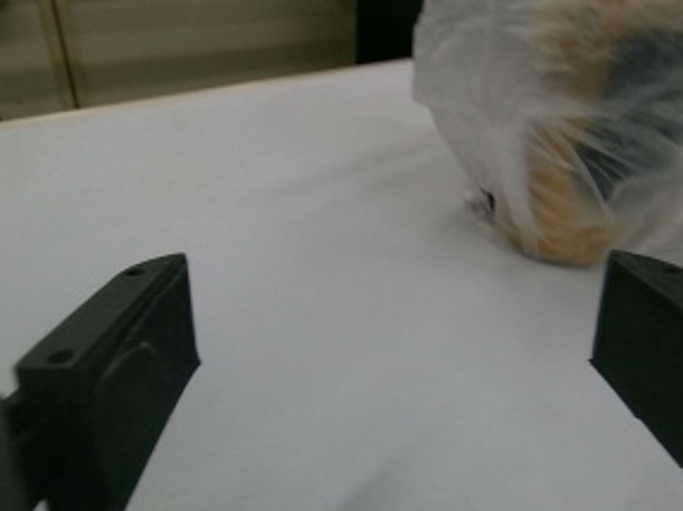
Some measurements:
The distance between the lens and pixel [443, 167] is 358 millimetres.
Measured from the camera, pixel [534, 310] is 235 millimetres away.
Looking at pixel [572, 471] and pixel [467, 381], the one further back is pixel [467, 381].
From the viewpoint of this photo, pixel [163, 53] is 1520 millimetres away.
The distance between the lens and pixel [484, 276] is 254 millimetres.
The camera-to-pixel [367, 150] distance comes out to 372 millimetres.
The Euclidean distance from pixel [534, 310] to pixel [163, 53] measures 1556 millimetres.
